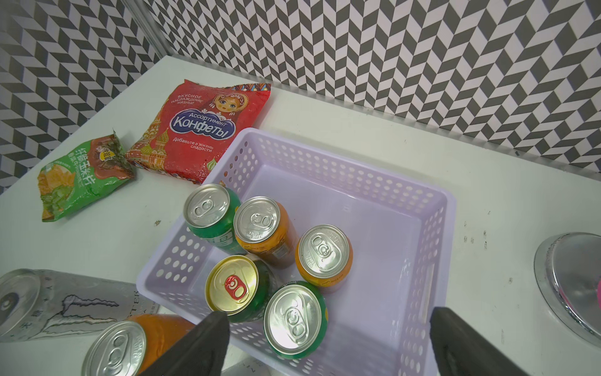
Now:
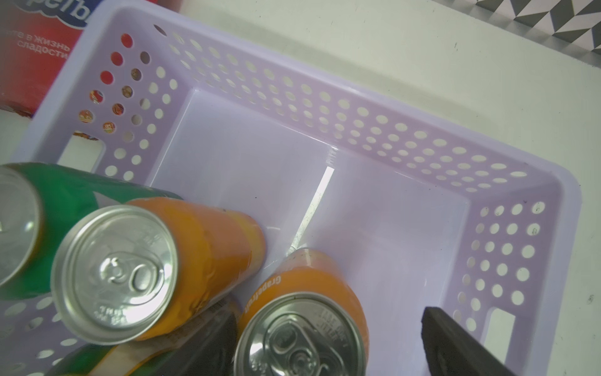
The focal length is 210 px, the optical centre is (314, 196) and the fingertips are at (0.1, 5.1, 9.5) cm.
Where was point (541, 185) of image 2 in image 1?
[440, 199]
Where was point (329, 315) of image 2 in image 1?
[335, 236]
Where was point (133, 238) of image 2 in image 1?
[263, 207]
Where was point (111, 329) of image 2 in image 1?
[251, 240]
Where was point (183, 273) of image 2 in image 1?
[280, 222]
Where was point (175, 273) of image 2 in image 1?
[278, 220]
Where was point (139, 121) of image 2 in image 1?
[240, 178]
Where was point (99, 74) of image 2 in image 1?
[234, 157]
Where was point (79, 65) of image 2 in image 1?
[229, 153]
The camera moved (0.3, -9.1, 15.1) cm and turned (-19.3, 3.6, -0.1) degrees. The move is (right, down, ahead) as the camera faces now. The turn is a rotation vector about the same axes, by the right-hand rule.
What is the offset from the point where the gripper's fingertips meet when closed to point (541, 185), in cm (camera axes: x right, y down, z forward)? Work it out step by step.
In image 1: (440, 199)
Lens distortion: small
With the camera's turn undone = (440, 199) rotated by (19.3, -3.6, 0.1) degrees = (429, 127)
Disparity in x = 429 - 541 = -112 px
Pixels from centre = 429 - 314 = 115 px
Depth = (focal length * move right - pixels from centre * move ahead) / disparity = (210 * 0.3 - 115 * 15.1) / (-112) = (63 - 1736.5) / (-112) = -1673.5 / (-112) = 14.9 cm
Right of the camera = (x - centre x) * depth / focal length = (541 - 314) * 14.9 / 210 = 16.1 cm
Down from the camera = (y - centre y) * depth / focal length = (185 - 196) * 14.9 / 210 = -0.8 cm
Offset = (right, down, depth) - fingertips = (16.1, -0.8, 14.9) - (0.1, 5.1, 9.5) = (16.0, -5.9, 5.4) cm
If I closed now, would that point be between the fingertips? no
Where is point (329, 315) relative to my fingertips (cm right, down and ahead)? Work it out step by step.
In image 1: (335, 236)
Lens distortion: small
With the camera's turn undone = (335, 236) rotated by (19.3, -3.6, 0.1) degrees = (322, 165)
Disparity in y = 165 - 315 = -150 px
Pixels from centre = 165 - 196 = -31 px
Depth = (focal length * move down - pixels from centre * move ahead) / disparity = (210 * (-9.1) - (-31) * 15.1) / (-150) = (-1911 - (-468.1)) / (-150) = -1442.9 / (-150) = 9.6 cm
Right of the camera: about 0.6 cm
Down from the camera: about 5.1 cm
Offset = (right, down, depth) - fingertips = (0.6, 5.1, 9.6) - (0.1, 5.1, 9.5) = (0.5, 0.0, 0.1) cm
If I closed now, would that point be between the fingertips? yes
